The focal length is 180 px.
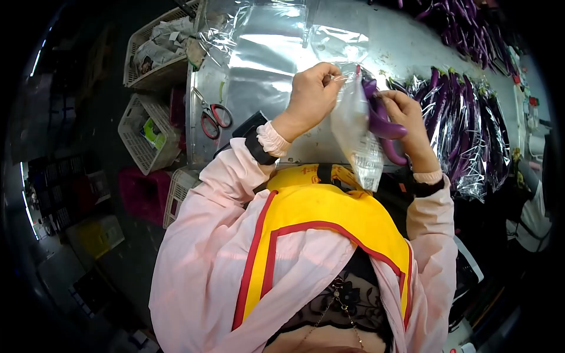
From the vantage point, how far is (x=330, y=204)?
225 millimetres

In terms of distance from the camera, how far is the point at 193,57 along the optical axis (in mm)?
448

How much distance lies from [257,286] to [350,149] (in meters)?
0.23

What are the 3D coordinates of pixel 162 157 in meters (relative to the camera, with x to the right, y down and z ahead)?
(-1.005, -0.151, 1.271)

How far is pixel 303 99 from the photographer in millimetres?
248

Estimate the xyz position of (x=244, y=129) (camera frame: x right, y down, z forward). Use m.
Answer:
(-0.068, -0.083, 0.314)

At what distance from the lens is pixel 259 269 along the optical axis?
0.541ft

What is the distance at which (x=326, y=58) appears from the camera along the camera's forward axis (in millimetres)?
445

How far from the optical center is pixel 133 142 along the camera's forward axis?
53.98 inches

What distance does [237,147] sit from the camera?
279 millimetres

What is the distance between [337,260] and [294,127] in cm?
18.9

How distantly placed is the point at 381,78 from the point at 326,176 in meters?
0.38

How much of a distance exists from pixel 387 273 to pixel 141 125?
6.984ft

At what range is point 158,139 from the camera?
4.997 ft

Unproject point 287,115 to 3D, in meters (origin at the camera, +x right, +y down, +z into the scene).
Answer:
(0.008, -0.092, 0.266)

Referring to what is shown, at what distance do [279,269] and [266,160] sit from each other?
0.558 feet

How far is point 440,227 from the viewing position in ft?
0.74

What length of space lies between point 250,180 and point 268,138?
0.235 feet
